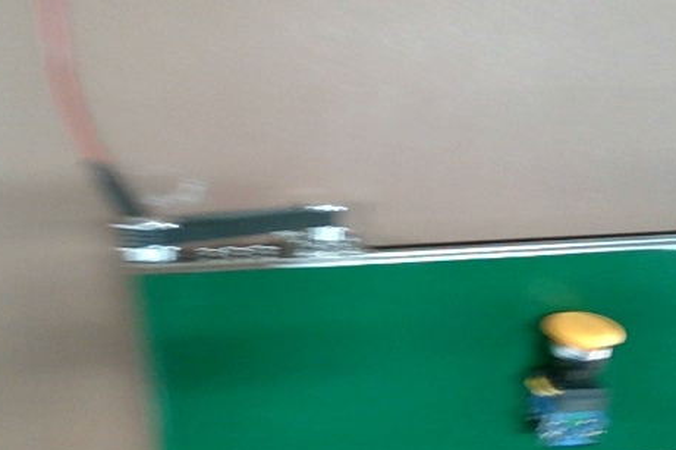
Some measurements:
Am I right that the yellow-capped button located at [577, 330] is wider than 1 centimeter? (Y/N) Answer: Y
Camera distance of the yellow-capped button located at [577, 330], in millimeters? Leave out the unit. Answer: 340
